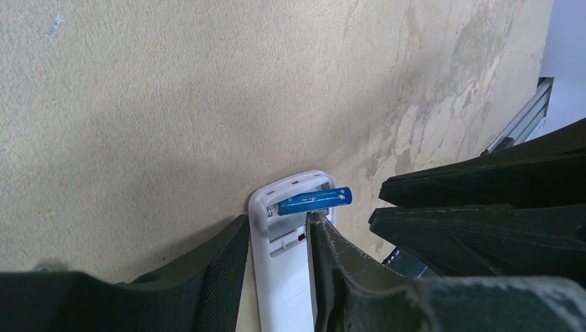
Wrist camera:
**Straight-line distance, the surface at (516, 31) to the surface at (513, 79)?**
Roughly 7 centimeters in a straight line.

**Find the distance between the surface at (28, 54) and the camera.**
I'd say 9 centimeters.

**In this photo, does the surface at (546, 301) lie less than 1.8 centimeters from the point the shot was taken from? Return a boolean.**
False

